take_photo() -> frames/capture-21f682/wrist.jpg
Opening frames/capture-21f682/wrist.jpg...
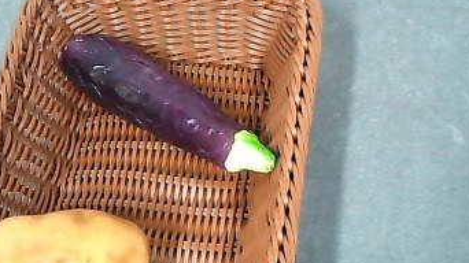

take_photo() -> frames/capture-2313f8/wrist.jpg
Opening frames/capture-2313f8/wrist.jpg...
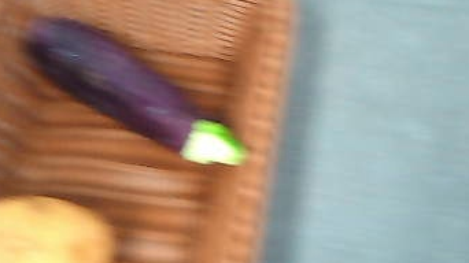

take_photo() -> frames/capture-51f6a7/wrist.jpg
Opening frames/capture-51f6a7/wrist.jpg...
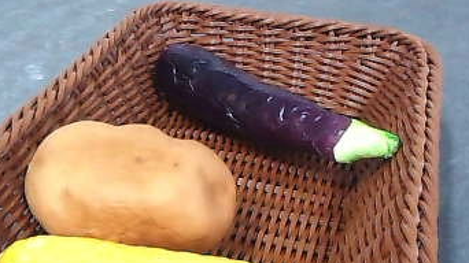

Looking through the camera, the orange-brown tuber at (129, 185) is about 9.6 inches away.
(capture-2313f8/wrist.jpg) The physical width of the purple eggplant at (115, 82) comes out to 1.5 inches.
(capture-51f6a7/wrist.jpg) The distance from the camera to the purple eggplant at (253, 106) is 13.3 inches.
